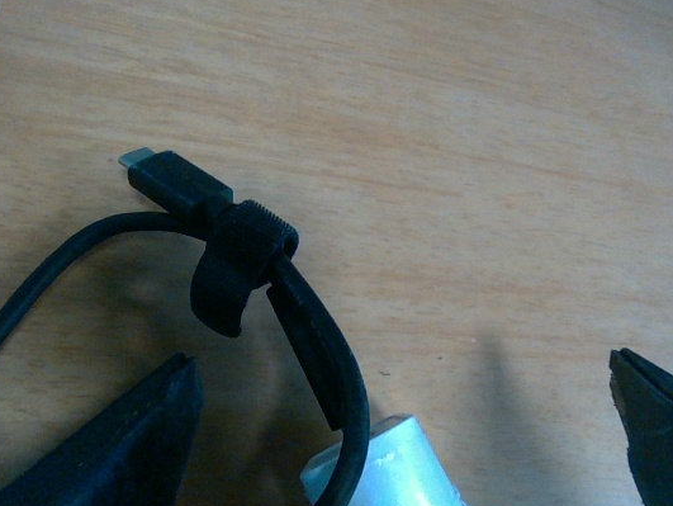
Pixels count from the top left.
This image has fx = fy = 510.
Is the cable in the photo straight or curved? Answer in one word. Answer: Curved
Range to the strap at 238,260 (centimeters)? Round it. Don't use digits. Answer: Ten centimetres.
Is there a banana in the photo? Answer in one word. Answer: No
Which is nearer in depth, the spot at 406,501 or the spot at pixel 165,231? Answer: The spot at 406,501.
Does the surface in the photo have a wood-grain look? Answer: Yes, the surface has a visible wood-grain pattern.
